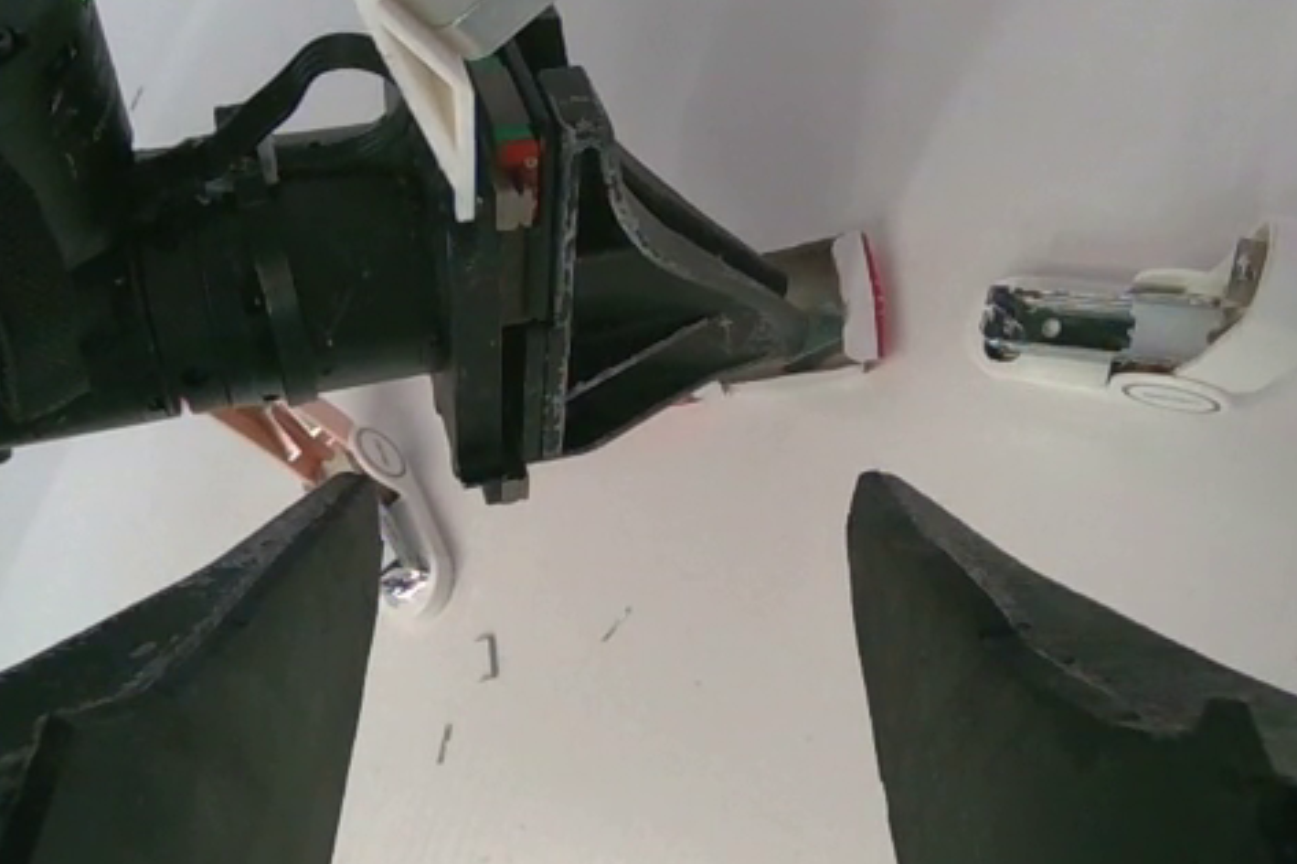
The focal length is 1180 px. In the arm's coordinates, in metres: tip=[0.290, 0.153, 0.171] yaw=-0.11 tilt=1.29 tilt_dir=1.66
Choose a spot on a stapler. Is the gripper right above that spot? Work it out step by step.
Stapler: at (1161, 325)
Where the gripper would land: (1005, 625)
Offset right in the image ~ 0.047 m
Offset up in the image ~ 0.061 m
Image right, in the arm's axes = (cos(yaw), sin(yaw)) = (cos(-0.11), sin(-0.11)) = (0.994, -0.110)
Image up, in the arm's axes = (-sin(yaw), cos(yaw)) = (0.110, 0.994)
Move = offset right * image right + offset up * image up = 0.047 * (0.994, -0.110) + 0.061 * (0.110, 0.994) = (0.053, 0.055) m
Target = tip + move = (0.290, 0.153) + (0.053, 0.055) = (0.343, 0.208) m
Distance to move = sqrt(0.053**2 + 0.055**2) = 0.076 m
Lined up (within 0.02 m)? 0.076 >= 0.02, so no
